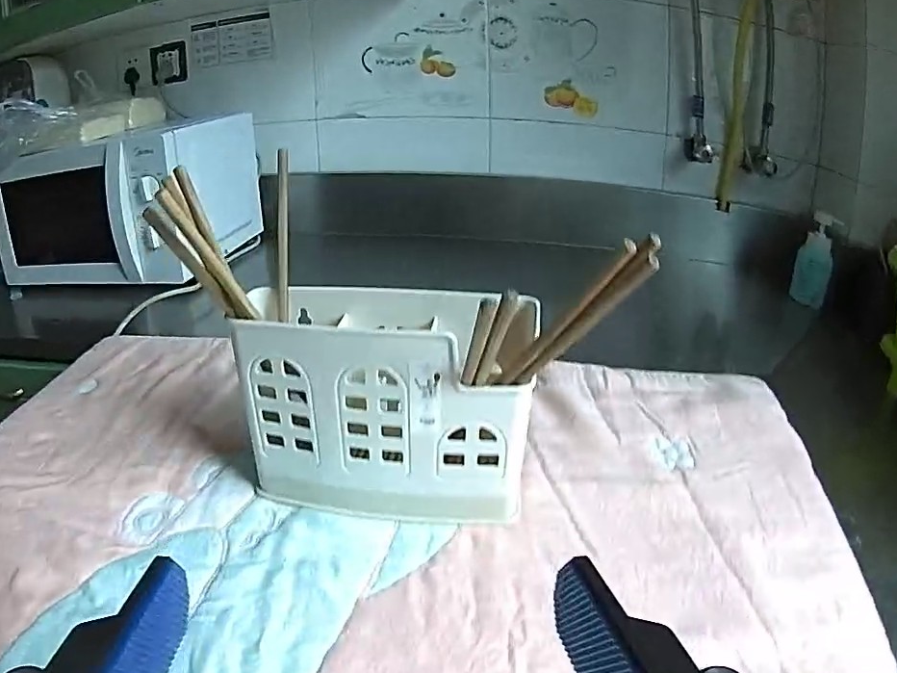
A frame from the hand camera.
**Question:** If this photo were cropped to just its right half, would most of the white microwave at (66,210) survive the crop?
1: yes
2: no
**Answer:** 2

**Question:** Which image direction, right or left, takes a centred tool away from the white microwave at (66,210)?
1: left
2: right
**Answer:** 2

